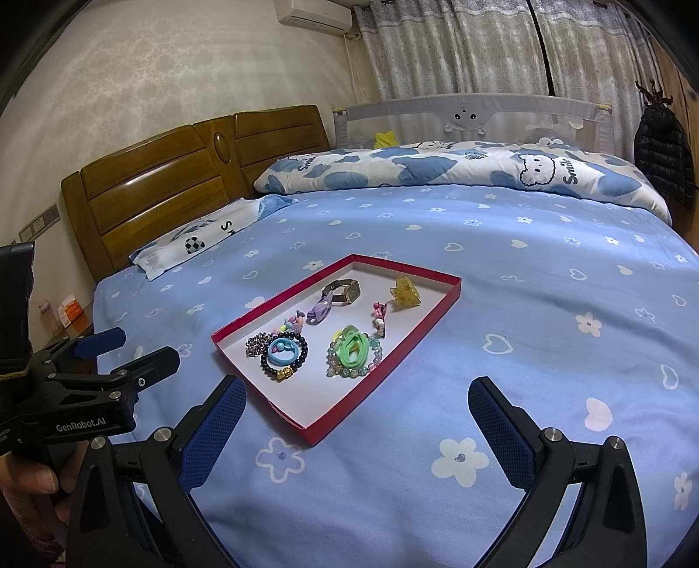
> Please compute the straight-line distance between the shallow red tray near (x=427, y=324) and the watch near (x=348, y=291).
Roughly 13.3 cm.
> Give the depth of the watch near (x=348, y=291) relative to the camera.
Roughly 38.9 cm.
> Distance from point (x=247, y=443) to point (x=413, y=129)?
Roughly 182.6 cm.
> Determine the distance from point (x=173, y=402) to point (x=427, y=449).
Roughly 29.5 cm.
> checking depth order, the shallow red tray near (x=427, y=324) or point (x=247, y=443) nearer the camera?
Point (x=247, y=443).
> how far away is point (x=413, y=486) from the camera in this shot
Roughly 15.8 cm.
